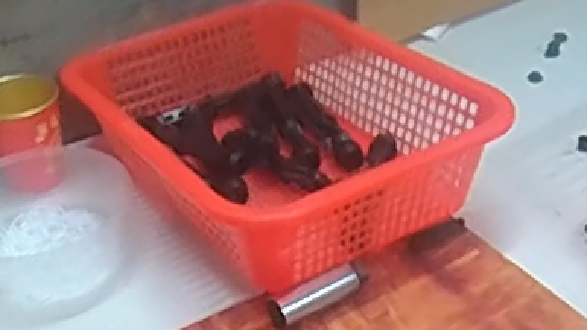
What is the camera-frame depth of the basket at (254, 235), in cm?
72.1
